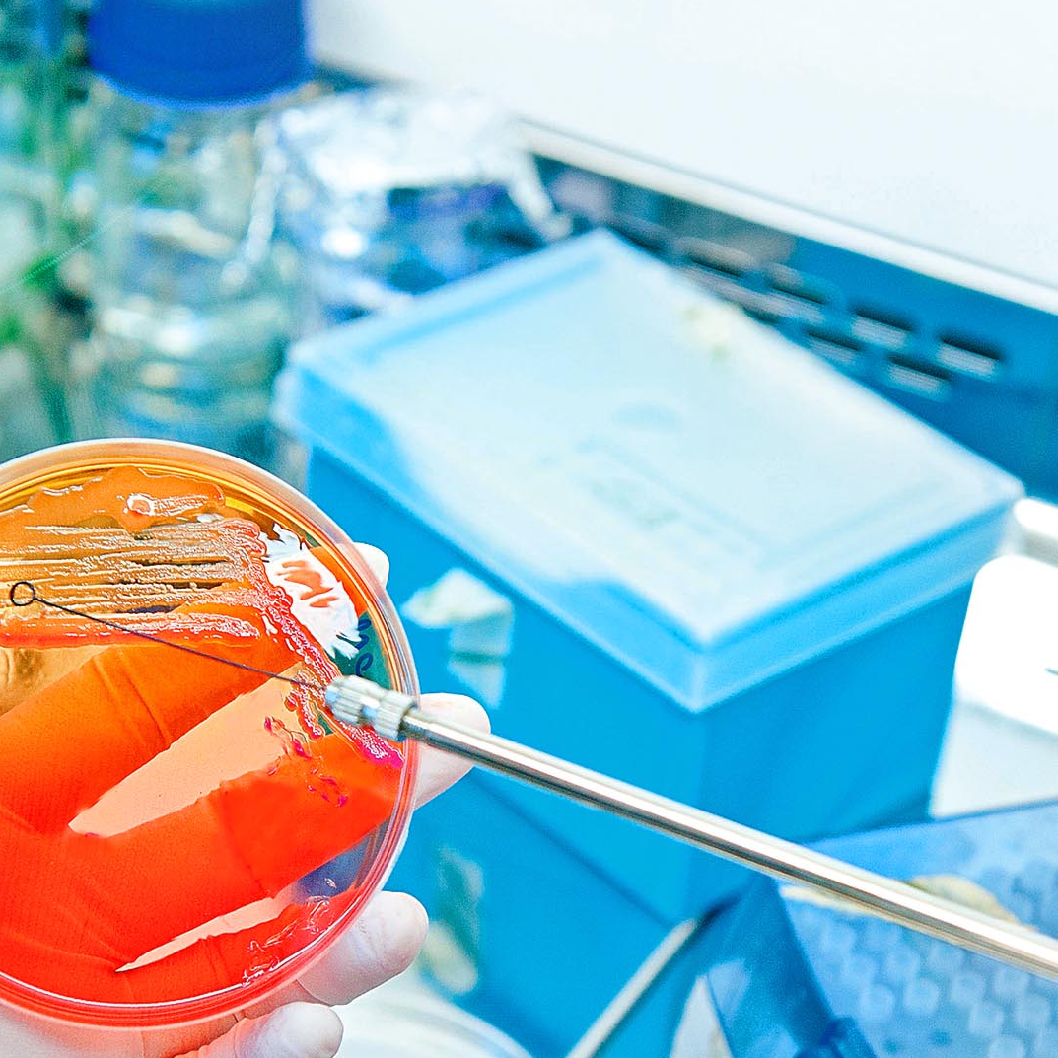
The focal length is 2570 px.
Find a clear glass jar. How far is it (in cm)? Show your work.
Pixel: (185, 270)
Edges: (168, 105), (199, 436)
Span in pixels = √((199 − 168)² + (436 − 105)²) = 332 px
Physical span ≈ 8.4 cm
Distance = focal length × physical span / span in pixels = 2570 × 8.4 / 332 = 65.0 cm
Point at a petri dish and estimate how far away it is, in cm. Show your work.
Pixel: (123, 735)
Edges: (76, 445), (165, 1024)
Span in pixels = √((165 − 76)² + (1024 − 445)²) = 586 px
Physical span ≈ 9.2 cm
Distance = focal length × physical span / span in pixels = 2570 × 9.2 / 586 = 40.3 cm
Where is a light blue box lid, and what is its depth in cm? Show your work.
Pixel: (651, 463)
Edges: (299, 350), (972, 572)
Span in pixels = √((972 − 299)² + (572 − 350)²) = 709 px
Physical span ≈ 14.2 cm
Distance = focal length × physical span / span in pixels = 2570 × 14.2 / 709 = 51.5 cm
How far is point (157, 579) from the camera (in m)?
0.406
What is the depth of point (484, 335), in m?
0.550
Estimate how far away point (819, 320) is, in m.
0.584
